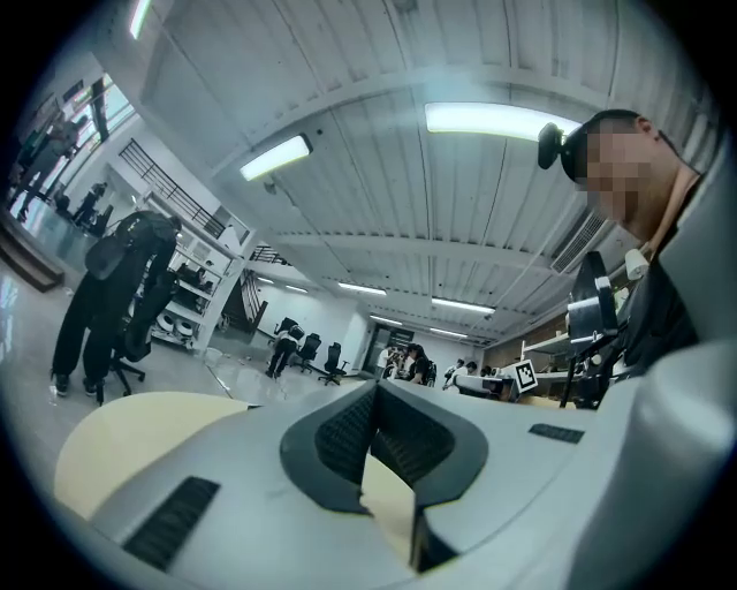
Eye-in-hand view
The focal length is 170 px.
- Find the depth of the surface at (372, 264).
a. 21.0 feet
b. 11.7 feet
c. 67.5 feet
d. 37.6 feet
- b. 11.7 feet
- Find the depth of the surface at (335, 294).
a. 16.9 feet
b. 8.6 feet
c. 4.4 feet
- a. 16.9 feet
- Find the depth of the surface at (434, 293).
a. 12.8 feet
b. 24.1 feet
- a. 12.8 feet
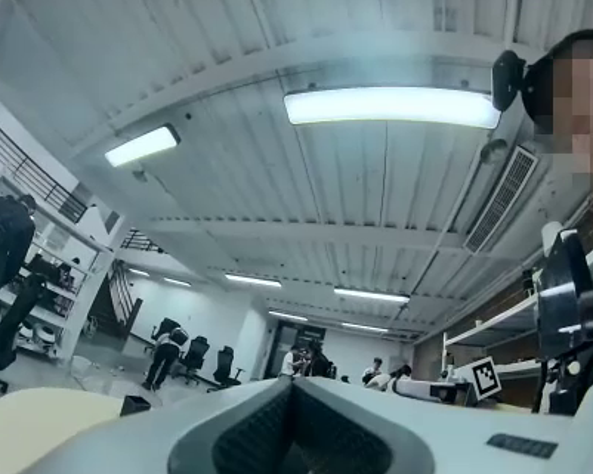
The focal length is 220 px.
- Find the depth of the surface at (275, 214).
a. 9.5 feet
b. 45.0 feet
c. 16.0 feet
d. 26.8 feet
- a. 9.5 feet
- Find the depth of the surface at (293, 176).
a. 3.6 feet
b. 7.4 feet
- b. 7.4 feet
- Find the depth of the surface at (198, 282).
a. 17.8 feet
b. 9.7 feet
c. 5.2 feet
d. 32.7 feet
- a. 17.8 feet
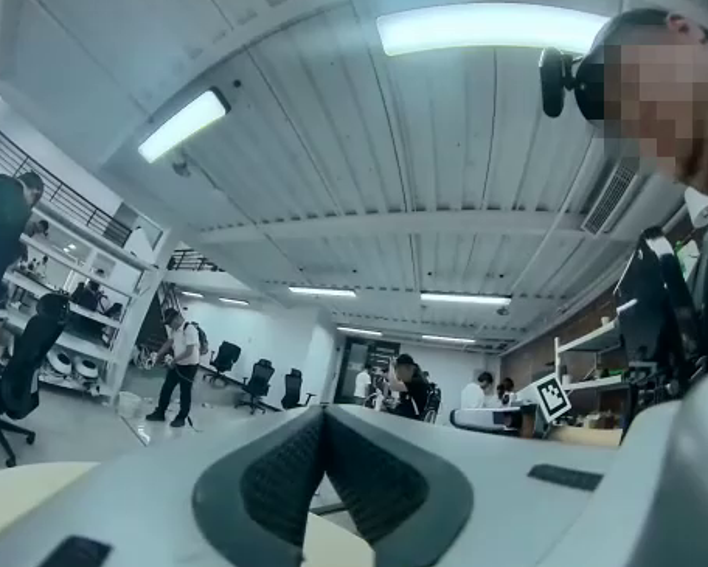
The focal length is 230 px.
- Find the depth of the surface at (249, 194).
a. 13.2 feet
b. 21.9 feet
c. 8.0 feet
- c. 8.0 feet
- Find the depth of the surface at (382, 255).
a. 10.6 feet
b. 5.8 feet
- a. 10.6 feet
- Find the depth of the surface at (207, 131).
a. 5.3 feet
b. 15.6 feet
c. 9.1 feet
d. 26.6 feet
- a. 5.3 feet
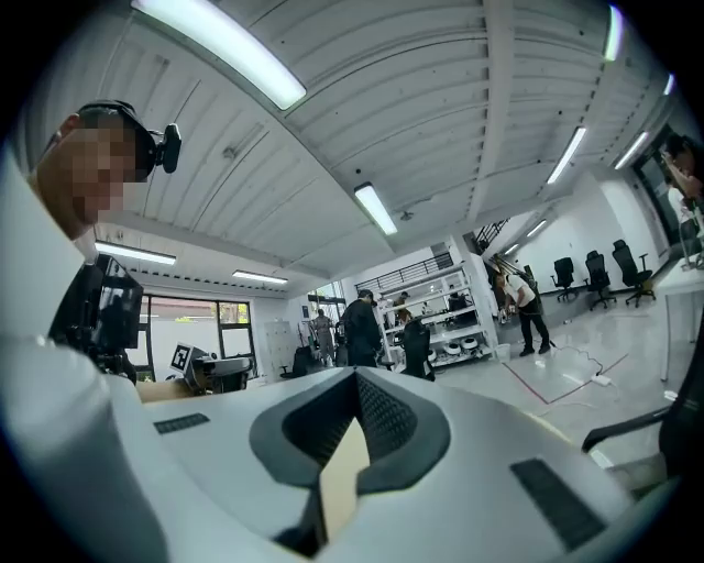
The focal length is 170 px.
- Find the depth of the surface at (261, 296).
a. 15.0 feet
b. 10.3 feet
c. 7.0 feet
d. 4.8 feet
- a. 15.0 feet
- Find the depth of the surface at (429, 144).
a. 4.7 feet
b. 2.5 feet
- a. 4.7 feet
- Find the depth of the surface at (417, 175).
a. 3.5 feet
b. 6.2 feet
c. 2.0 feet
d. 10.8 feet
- b. 6.2 feet
